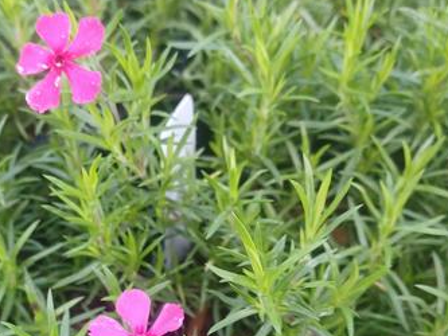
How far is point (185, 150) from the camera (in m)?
0.213
